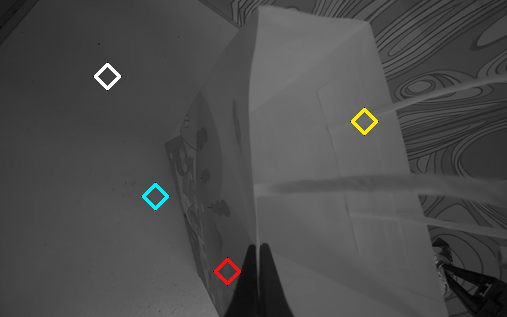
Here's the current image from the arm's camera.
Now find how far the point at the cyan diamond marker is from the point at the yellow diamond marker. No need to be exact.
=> about 30 cm
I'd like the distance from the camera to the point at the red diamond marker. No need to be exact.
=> about 12 cm
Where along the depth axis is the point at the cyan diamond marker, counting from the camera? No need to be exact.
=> about 28 cm
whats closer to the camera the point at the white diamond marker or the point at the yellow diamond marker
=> the point at the yellow diamond marker
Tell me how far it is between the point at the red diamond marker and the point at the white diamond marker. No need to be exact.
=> about 34 cm
